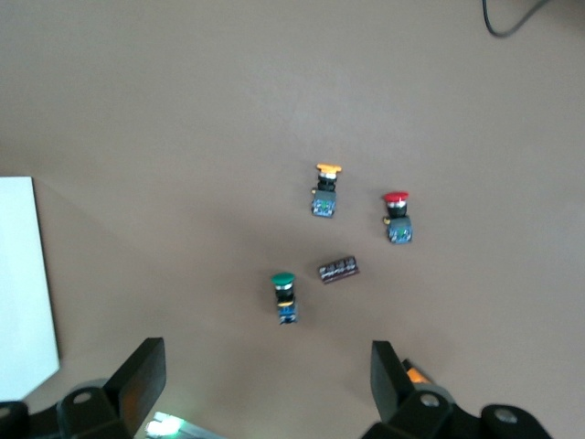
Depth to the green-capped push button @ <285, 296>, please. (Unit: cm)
57.3

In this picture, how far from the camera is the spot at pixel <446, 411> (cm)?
10.1

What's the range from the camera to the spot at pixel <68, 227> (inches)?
23.9

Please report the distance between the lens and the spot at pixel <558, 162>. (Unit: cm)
54.9

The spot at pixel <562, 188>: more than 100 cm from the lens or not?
Nope.

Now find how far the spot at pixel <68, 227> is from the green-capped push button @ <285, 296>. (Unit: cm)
39.6

